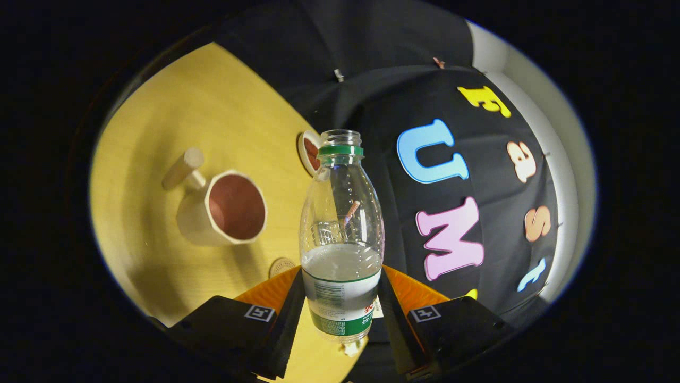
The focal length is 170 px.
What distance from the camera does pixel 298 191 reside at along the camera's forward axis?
46.1 centimetres

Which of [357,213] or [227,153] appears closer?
[357,213]

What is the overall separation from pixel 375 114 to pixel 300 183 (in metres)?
0.64

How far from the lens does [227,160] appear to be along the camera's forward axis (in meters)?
0.27

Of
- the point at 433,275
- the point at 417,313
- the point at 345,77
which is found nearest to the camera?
the point at 417,313

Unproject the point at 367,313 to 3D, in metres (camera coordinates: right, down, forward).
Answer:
(0.018, 0.102, 0.107)

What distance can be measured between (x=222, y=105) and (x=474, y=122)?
1.07 metres

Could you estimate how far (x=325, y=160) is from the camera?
0.355ft

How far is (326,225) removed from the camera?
101 mm

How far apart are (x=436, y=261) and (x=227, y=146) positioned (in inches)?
31.91

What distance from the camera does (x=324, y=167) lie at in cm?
10.8

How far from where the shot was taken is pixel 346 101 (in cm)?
86.8

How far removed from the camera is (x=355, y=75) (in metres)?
0.79

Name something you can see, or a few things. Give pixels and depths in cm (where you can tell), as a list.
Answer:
- small round disc [282,266]: 27.8 cm
- round coaster [309,152]: 61.3 cm
- clear plastic bottle [341,213]
- yellow table [175,106]
- black cloth wall [404,96]: 78.8 cm
- cream cup [226,210]: 19.5 cm

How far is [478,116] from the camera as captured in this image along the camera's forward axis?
633 mm

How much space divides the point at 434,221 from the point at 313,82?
1065 mm

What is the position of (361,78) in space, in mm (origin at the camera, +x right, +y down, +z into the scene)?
(101, -826, 805)
